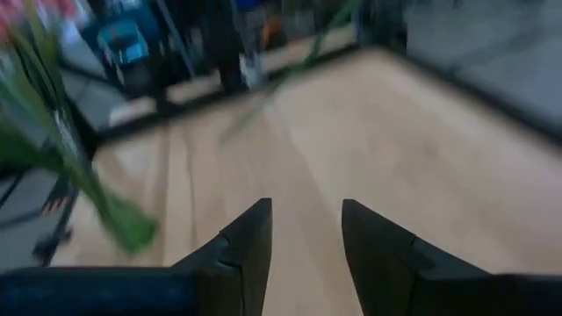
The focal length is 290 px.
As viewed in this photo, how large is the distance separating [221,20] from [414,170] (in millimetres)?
467

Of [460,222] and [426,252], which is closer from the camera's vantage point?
[426,252]

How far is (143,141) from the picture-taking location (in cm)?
64.1

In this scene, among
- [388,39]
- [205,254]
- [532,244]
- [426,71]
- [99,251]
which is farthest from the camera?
[388,39]

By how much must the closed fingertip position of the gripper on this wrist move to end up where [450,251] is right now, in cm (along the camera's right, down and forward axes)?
(17.2, 8.2, 20.0)

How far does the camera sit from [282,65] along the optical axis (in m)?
0.736

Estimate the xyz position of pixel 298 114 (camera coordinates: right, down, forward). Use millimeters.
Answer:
(32, -91, 578)

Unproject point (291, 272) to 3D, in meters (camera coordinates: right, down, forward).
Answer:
(0.011, 0.132, 0.333)

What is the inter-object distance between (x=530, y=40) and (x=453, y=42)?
504mm

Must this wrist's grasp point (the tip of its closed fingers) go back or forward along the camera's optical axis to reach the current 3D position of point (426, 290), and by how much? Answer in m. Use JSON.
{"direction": "back", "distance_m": 0.054}

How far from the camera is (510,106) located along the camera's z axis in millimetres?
429

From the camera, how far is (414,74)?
588 millimetres

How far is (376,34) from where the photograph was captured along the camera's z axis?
0.708m

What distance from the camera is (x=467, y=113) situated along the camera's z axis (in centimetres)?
46.2

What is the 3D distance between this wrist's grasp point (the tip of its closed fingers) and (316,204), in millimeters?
295

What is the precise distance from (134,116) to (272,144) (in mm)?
398

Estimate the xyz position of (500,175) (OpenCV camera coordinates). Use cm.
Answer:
(28.1, 2.0, 36.4)

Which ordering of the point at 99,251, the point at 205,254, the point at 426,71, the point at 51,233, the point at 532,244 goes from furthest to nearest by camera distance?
the point at 426,71, the point at 51,233, the point at 99,251, the point at 532,244, the point at 205,254

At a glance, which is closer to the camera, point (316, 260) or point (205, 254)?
point (205, 254)

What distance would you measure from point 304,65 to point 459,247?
536 millimetres

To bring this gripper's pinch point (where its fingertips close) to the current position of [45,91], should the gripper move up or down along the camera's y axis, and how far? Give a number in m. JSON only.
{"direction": "up", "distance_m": 0.089}

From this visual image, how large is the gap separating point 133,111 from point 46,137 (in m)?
0.468

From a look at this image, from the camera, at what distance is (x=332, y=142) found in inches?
19.20

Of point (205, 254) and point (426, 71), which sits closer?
point (205, 254)

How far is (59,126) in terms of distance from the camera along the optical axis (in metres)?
0.299

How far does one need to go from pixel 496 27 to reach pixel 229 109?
9.128 feet

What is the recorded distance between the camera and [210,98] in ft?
2.237
